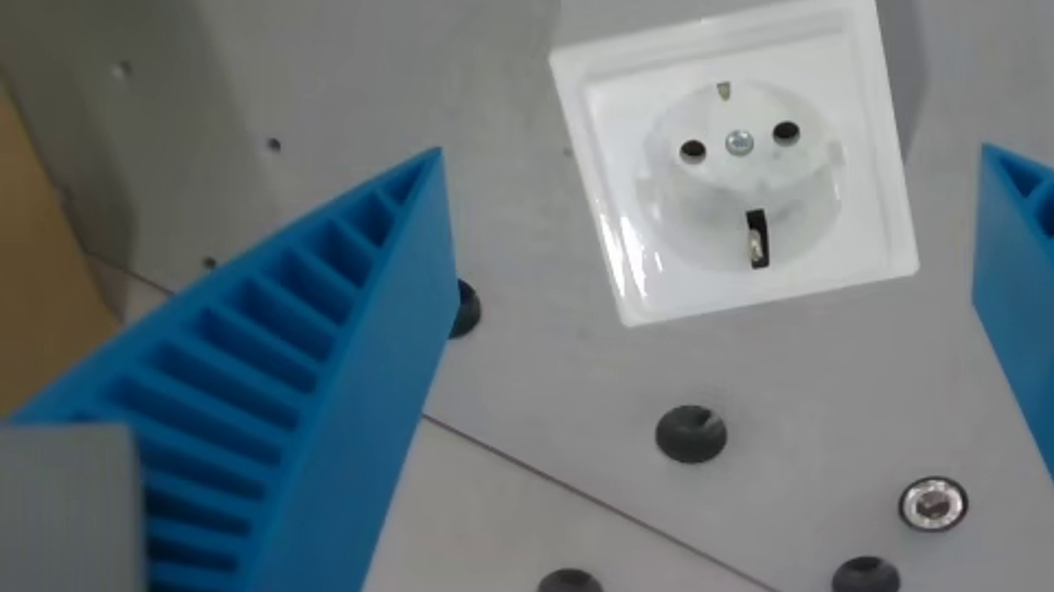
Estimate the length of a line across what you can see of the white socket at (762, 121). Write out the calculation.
Actual size: about 6.0 cm
Endpoints: (577, 159), (888, 96)
Apparent size = sqrt((888 - 577)^2 + (159 - 96)^2) = 317 px
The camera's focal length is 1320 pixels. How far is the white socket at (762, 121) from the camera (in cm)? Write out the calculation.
Distance from the camera = focal length * actual size / apparent size = 1320 * 6.0 / 317 = 25.0 cm
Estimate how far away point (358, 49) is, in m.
0.294
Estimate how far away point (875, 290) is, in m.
0.316
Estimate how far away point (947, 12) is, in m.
0.288
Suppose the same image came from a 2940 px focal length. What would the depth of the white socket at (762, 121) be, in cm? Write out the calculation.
Distance from the camera = focal length * actual size / apparent size = 2940 * 6.0 / 317 = 55.6 cm
